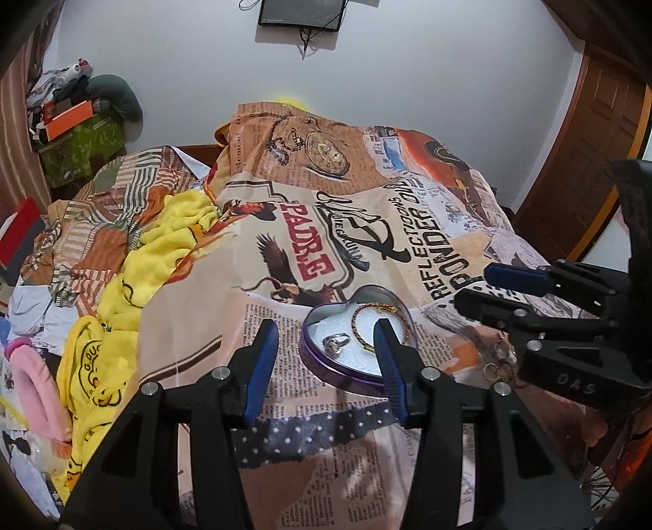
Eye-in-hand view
Input: Which object lies further away from the lens, the spot at (509, 283) or the spot at (405, 80)?
Output: spot at (405, 80)
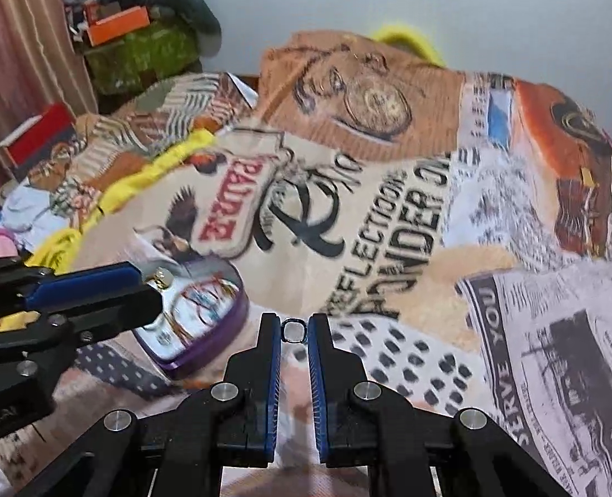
Input: Which object lies further away from the lens, the spot at (34, 70) or the spot at (373, 442)?
Output: spot at (34, 70)
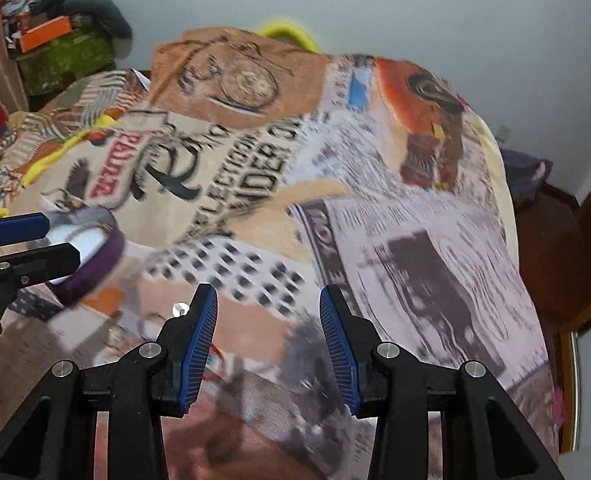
Input: Which object lies further away from the lens, the spot at (297, 400) or the spot at (81, 159)?
Output: spot at (81, 159)
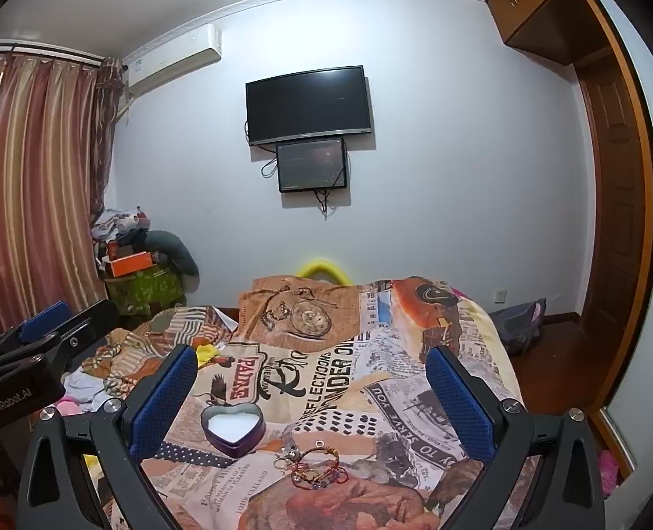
Input: Which object lies further away from the lens, the spot at (299, 461) or the spot at (459, 110)?
Output: spot at (459, 110)
